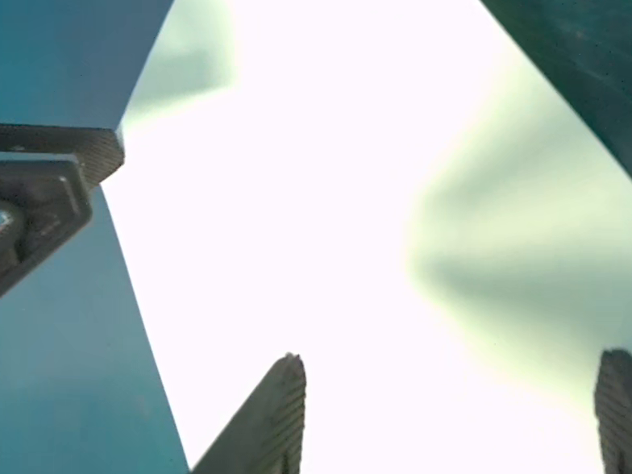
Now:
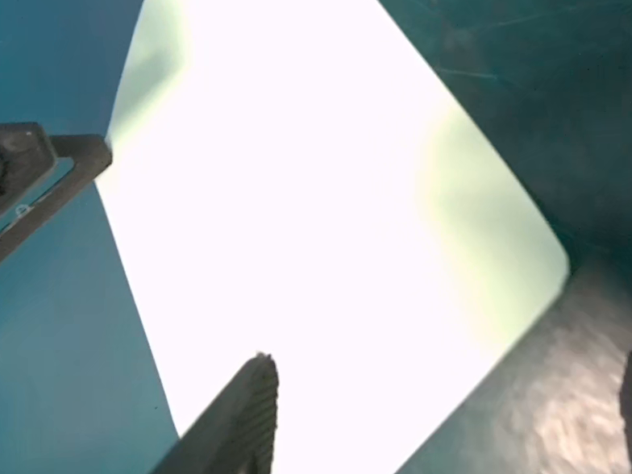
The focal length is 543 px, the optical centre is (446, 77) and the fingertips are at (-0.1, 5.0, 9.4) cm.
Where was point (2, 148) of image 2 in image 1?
[23, 196]
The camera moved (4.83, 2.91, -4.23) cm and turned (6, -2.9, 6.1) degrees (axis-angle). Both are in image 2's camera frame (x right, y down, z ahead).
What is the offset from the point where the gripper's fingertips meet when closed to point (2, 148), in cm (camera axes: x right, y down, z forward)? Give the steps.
In image 1: (23, 196)
Lens distortion: small
Corrected for the turn = (23, 196) rotated by (-6, 2.9, -6.1) degrees = (70, 295)
Shift in y = 295 - 148 = 147 px
Pixels from centre = 295 - 77 = 218 px
Depth = (focal length * move down - pixels from centre * move ahead) / shift = (543 * 2.91 - 218 * (-4.23)) / 147 = (1580.13 - (-922.14)) / 147 = 2502.27 / 147 = 17.0 cm
Right of the camera ≈ -14.0 cm
Down from the camera ≈ 2.1 cm
From the fingertips = (right, down, depth) - fingertips = (-14.0, 2.1, 17.0) - (-0.1, 5.0, 9.4) = (-13.9, -2.9, 7.6) cm
Between the fingers? no
